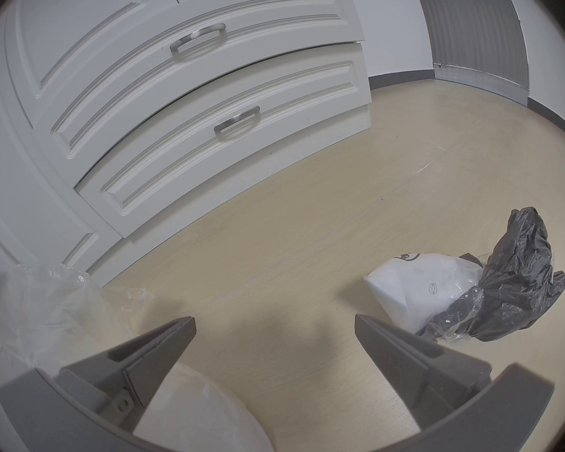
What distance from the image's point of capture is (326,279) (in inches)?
8.59

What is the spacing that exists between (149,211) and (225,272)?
259 mm

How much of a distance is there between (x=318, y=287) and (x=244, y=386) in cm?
15.2

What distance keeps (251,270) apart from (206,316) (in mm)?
103

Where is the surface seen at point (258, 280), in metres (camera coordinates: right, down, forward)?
(-0.036, 0.082, 0.251)

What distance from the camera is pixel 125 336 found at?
0.759ft

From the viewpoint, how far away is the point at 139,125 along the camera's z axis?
247 mm

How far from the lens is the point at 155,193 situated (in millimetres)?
335

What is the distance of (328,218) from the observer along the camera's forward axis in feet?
0.951

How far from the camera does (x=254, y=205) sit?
1.276 ft

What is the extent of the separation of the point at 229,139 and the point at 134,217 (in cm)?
29.5

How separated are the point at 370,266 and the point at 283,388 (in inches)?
6.99

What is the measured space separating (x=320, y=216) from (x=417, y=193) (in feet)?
0.594

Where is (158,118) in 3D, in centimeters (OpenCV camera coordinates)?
(-23.9, -21.5, 25.8)

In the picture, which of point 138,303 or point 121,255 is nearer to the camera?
point 138,303

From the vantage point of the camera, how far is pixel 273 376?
15.4 cm

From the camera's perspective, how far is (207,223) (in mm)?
403

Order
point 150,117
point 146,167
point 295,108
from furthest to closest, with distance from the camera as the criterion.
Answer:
point 295,108
point 146,167
point 150,117

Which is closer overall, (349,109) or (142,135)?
(142,135)

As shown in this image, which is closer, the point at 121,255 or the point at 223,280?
the point at 223,280

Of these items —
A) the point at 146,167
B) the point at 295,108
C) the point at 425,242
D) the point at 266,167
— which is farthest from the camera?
the point at 266,167

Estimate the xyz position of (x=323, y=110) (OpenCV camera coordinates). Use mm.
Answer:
(108, -293, 393)

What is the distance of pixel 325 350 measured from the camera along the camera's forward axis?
15.9cm
